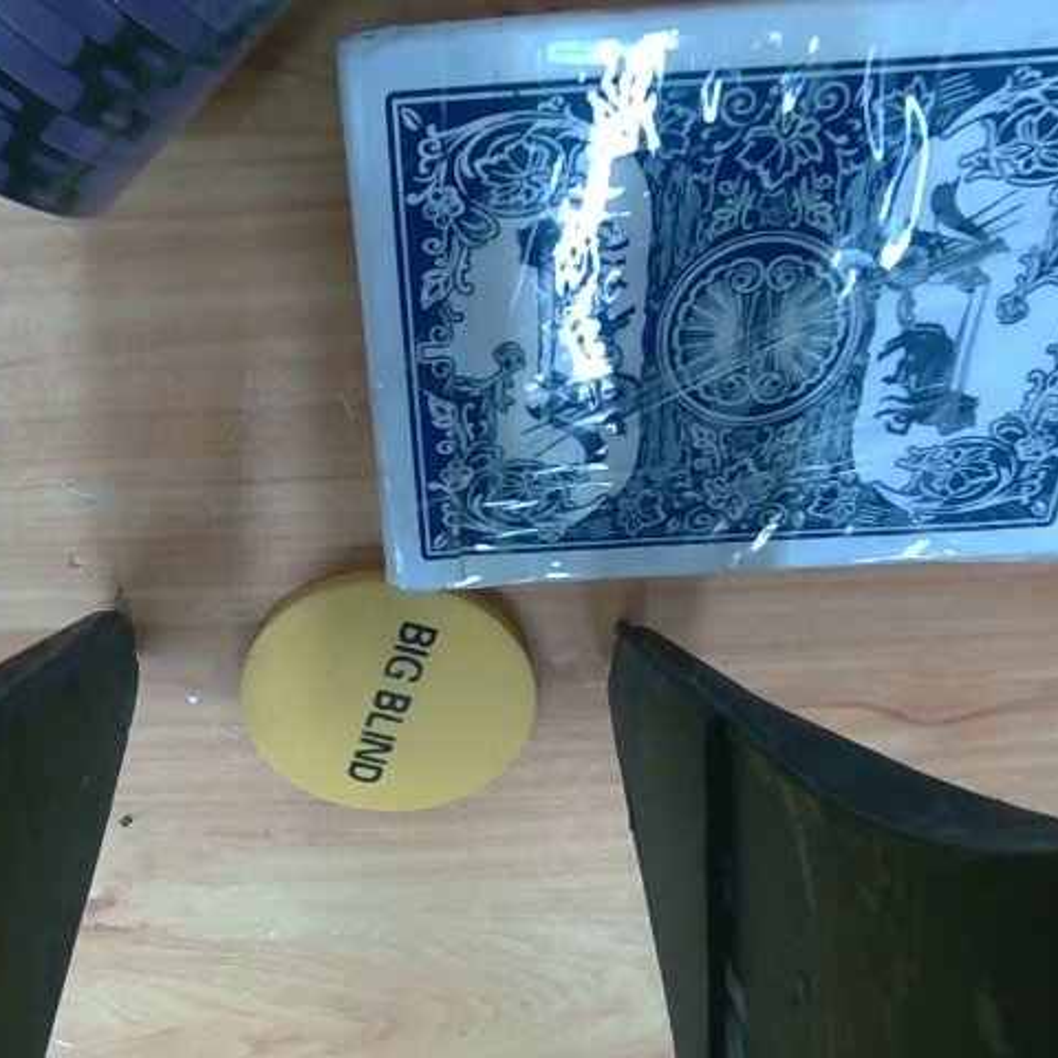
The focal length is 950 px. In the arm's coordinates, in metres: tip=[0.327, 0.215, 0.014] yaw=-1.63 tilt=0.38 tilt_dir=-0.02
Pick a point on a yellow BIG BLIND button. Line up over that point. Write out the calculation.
Yellow BIG BLIND button: at (384, 684)
Spot straight below the gripper: (367, 637)
Error right in the picture ≈ 0.002 m
Error up in the picture ≈ -0.008 m
Picture right, in the arm's axes = (cos(yaw), sin(yaw)) = (cos(-1.63), sin(-1.63)) = (-0.059, -0.998)
Picture up, in the arm's axes = (-sin(yaw), cos(yaw)) = (0.998, -0.059)
Move = error right * picture right + error up * picture up = 0.002 * (-0.059, -0.998) + (-0.008) * (0.998, -0.059) = (-0.008, -0.002) m
Goal = tip + move = (0.327, 0.215) + (-0.008, -0.002) = (0.319, 0.213) m
Length of the move = sqrt((-0.008)^2 + (-0.002)^2) = 0.008 m
Lined up before the move (within 0.02 m)? 0.008 < 0.02, so yes
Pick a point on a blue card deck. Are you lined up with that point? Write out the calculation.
Blue card deck: at (774, 243)
Spot straight below the gripper: (367, 637)
Error right in the picture ≈ 0.046 m
Error up in the picture ≈ 0.065 m
Picture right, in the arm's axes = (cos(yaw), sin(yaw)) = (cos(-1.63), sin(-1.63)) = (-0.059, -0.998)
Picture up, in the arm's axes = (-sin(yaw), cos(yaw)) = (0.998, -0.059)
Move = error right * picture right + error up * picture up = 0.046 * (-0.059, -0.998) + 0.065 * (0.998, -0.059) = (0.062, -0.050) m
Goal = tip + move = (0.327, 0.215) + (0.062, -0.050) = (0.389, 0.165) m
Length of the move = sqrt(0.062^2 + (-0.050)^2) = 0.080 m
Lined up (within 0.02 m)? 0.080 >= 0.02, so no
